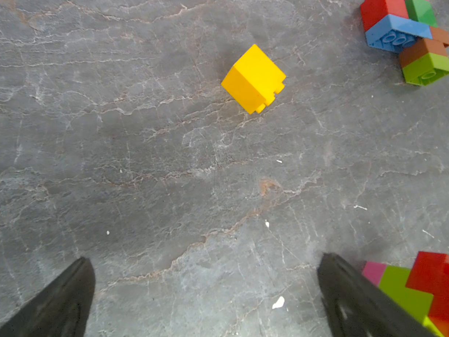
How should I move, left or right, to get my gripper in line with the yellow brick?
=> right
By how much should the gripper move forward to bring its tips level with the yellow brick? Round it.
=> about 5 in
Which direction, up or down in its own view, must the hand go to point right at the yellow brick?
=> up
